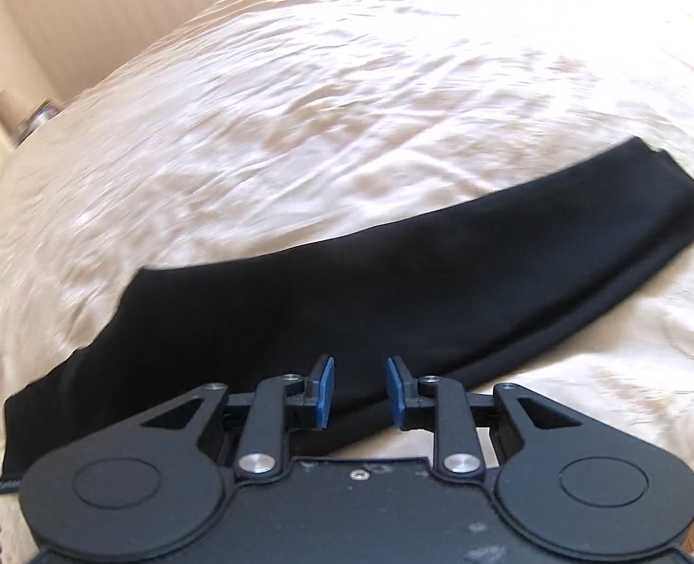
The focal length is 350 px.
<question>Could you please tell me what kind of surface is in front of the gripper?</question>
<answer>It is a wrinkled, whitish fabric surface that looks like a bed covering.</answer>
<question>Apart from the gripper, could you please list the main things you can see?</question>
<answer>I can see a folded pair of black pants and a rumpled whitish sheet, with a blurry object at the left edge.</answer>
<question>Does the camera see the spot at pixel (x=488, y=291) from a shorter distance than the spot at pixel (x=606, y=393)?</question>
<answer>no</answer>
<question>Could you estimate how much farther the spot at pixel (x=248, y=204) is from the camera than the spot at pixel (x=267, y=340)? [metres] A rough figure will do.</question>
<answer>0.11</answer>
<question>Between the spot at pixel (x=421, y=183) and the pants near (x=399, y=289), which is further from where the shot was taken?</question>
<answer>spot at pixel (x=421, y=183)</answer>
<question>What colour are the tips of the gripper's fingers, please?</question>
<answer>The tips of the gripper's fingers are blue.</answer>
